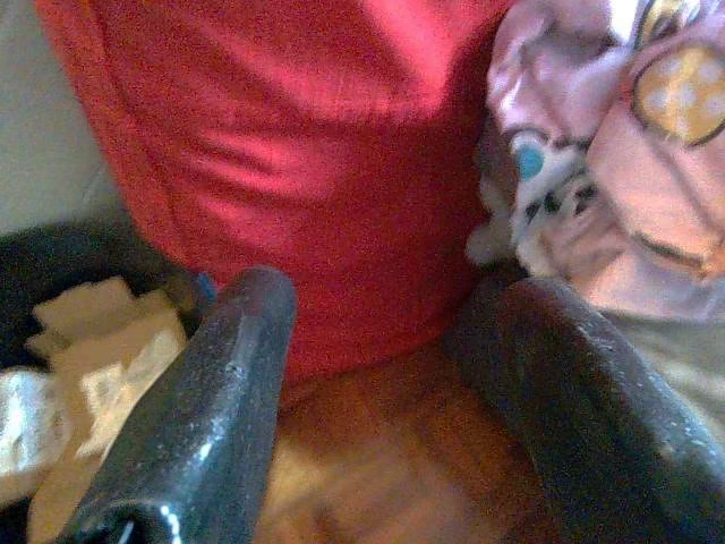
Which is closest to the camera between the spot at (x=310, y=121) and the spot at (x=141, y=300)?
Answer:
the spot at (x=310, y=121)
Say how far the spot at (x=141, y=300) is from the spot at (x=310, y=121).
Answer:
31.5 centimeters
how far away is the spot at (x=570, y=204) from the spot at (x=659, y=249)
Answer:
7.5 centimeters
